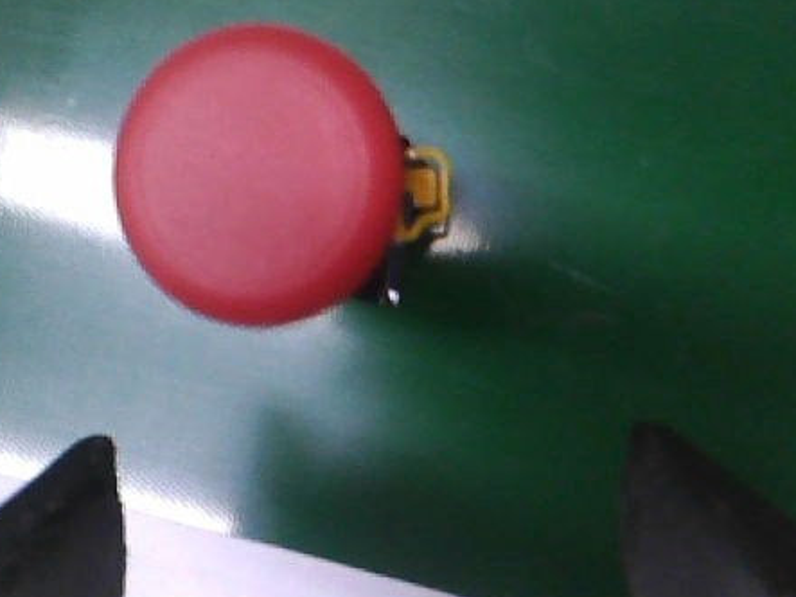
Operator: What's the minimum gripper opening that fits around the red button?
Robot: 2.9 cm
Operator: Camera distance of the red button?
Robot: 8.7 cm
